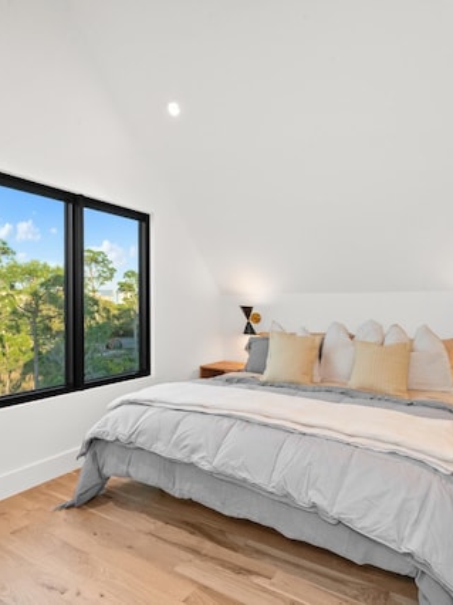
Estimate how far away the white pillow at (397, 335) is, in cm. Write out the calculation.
Edge pixels: (383, 340), (411, 340)
Physical size ≈ 22.5 cm
Size in the image = 411 - 383 = 28 px
Focal length ≈ 420 px
Depth = focal length · physical size / size in the image = 420 · 22.5 / 28 = 337.5 cm
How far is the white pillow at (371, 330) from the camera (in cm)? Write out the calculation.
Edge pixels: (355, 332), (384, 332)
Physical size ≈ 24.7 cm
Size in the image = 384 - 355 = 29 px
Depth = focal length · physical size / size in the image = 420 · 24.7 / 29 = 357.7 cm
